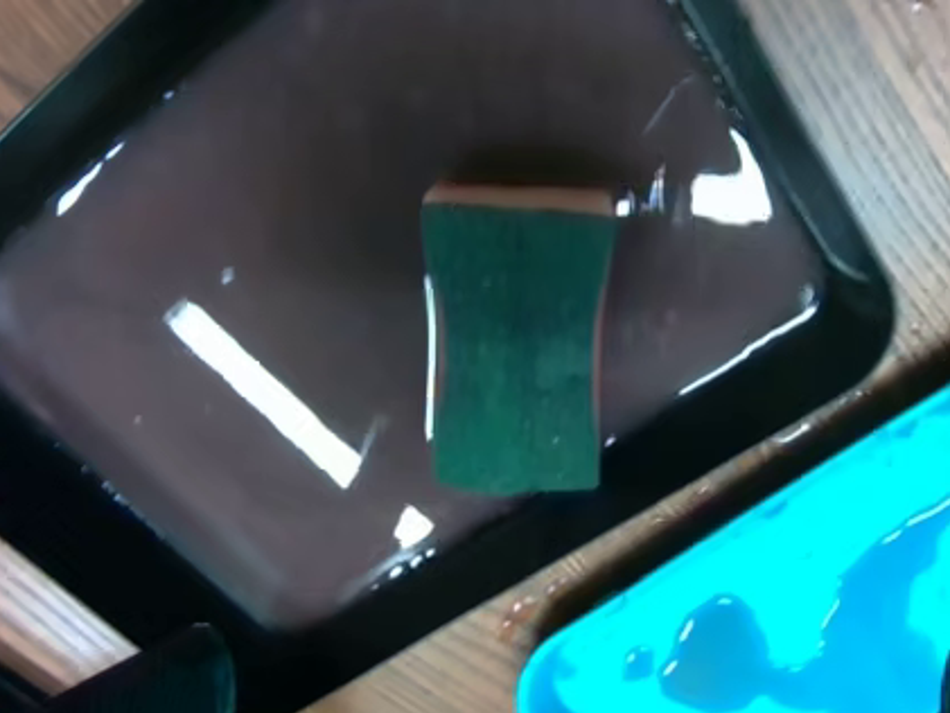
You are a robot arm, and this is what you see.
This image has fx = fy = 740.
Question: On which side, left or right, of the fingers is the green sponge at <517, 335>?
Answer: left

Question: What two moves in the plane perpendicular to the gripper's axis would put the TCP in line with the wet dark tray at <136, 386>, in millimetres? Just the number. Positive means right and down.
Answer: [-155, 32]

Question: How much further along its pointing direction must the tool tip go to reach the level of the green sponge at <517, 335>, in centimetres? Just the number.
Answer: 13.0

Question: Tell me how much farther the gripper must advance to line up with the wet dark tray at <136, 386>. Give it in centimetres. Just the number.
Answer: 15.9

